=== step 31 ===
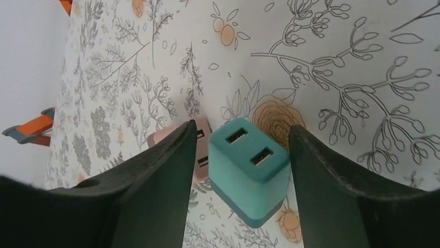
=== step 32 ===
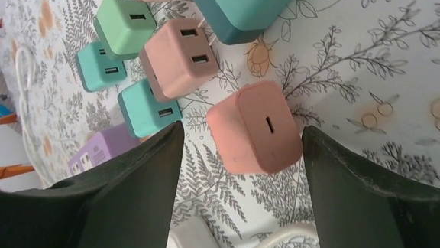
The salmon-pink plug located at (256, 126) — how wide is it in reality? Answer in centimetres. approx. 4.1 centimeters
